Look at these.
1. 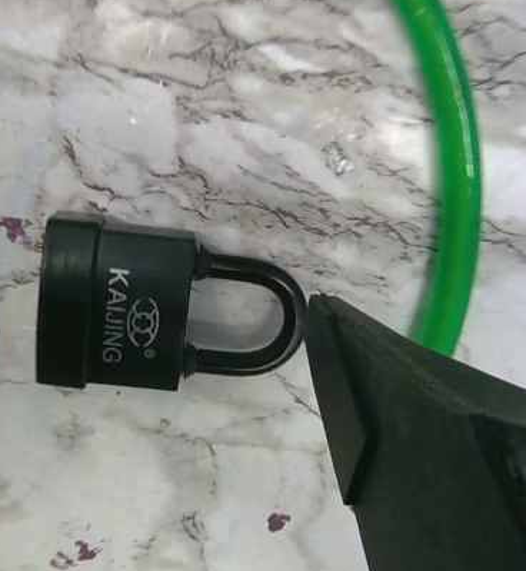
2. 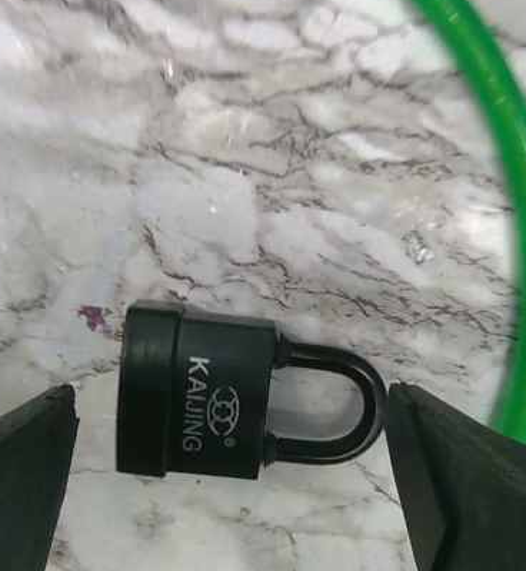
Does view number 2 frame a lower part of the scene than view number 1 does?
no
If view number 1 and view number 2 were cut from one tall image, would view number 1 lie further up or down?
down
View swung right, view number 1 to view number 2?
no
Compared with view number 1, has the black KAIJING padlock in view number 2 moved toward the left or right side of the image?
right
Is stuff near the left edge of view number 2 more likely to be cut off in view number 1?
yes
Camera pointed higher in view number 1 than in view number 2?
no
